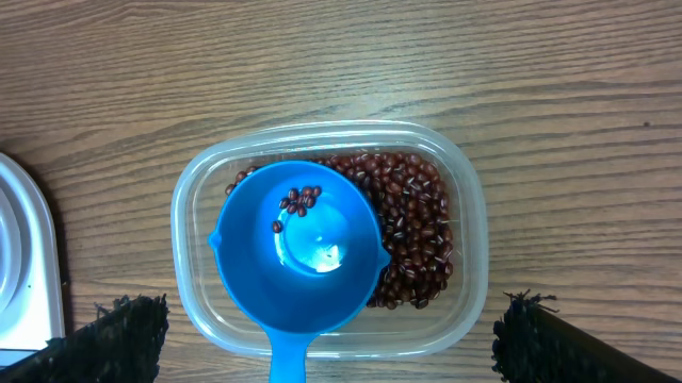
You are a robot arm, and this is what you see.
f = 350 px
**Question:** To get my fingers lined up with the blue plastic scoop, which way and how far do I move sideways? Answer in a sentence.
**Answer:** Laterally, the blue plastic scoop lies away from the gripper tips by 1.0 in left.

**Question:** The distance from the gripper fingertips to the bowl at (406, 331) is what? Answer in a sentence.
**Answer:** The bowl at (406, 331) is located 4.3 in from the end effector's fingertips.

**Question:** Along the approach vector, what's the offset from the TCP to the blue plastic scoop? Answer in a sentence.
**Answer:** In the gripper's forward direction, the gap from the tips to the blue plastic scoop measures 4.2 in.

